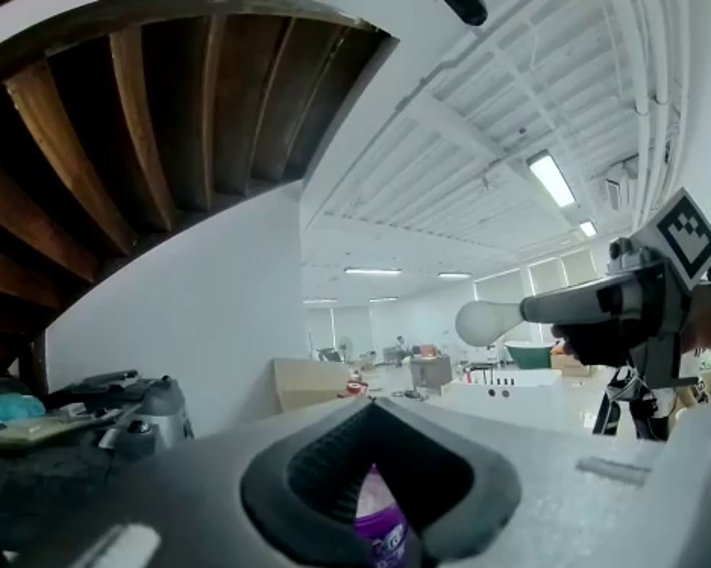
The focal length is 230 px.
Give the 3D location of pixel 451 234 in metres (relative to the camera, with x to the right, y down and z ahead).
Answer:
(1.517, -0.803, 3.431)

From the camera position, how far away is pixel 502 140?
149.5 cm

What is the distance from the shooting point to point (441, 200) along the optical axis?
2424 mm

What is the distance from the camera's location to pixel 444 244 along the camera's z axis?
3.69 metres

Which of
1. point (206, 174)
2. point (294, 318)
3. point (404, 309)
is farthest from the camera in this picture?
point (404, 309)

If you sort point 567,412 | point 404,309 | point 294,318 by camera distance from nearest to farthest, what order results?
point 294,318, point 567,412, point 404,309

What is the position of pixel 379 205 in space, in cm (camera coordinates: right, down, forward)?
(26.7, -88.7, 248.1)

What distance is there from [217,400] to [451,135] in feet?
7.31

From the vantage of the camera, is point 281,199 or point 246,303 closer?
point 246,303

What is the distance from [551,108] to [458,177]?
1.04 m

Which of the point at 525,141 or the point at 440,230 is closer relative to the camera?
the point at 525,141

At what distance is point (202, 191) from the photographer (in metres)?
1.11

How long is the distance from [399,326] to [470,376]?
340.2cm

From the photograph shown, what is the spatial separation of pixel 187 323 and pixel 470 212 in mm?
3184

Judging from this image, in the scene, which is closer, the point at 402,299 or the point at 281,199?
the point at 281,199

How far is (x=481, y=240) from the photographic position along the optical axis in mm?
3739

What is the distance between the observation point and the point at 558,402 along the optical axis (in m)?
2.12

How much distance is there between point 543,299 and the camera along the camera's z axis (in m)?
0.17

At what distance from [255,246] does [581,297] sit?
166.1 centimetres

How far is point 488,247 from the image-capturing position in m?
4.04

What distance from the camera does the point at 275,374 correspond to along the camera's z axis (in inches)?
53.37

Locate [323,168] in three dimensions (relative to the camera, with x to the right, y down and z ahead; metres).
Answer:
(-0.226, -0.801, 1.493)

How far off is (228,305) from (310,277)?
117.90 inches
